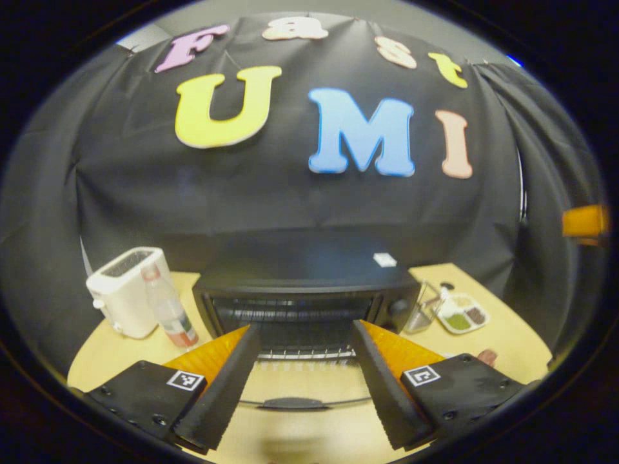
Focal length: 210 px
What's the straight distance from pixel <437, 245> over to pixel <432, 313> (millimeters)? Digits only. 406
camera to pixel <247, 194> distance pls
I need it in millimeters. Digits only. 548
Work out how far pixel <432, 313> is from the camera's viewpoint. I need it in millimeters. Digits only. 374
